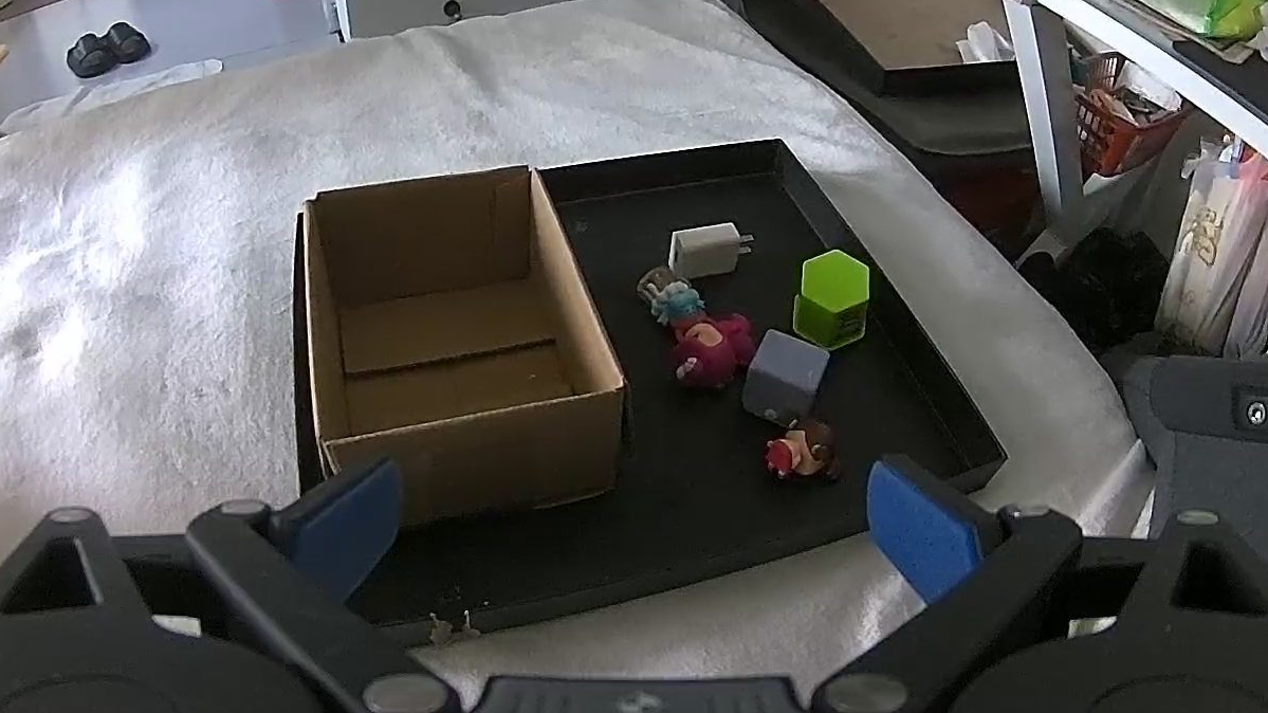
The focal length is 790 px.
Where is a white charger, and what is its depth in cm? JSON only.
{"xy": [706, 252], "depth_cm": 54.9}
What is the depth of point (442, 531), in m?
0.401
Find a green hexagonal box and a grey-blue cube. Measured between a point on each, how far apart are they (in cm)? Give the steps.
Green hexagonal box: at (831, 297), depth ≈ 49.4 cm
Grey-blue cube: at (786, 377), depth ≈ 45.0 cm
Offset across the image ≈ 5.9 cm
Depth offset = 49.4 - 45.0 = 4.4 cm
Straight-line distance = √(offset across the image² + depth offset²) = √(5.9² + 4.4²) = 7.4 cm
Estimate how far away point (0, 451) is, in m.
0.402
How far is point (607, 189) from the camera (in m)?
0.626
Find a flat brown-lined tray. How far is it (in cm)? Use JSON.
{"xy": [879, 6], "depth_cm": 94.7}
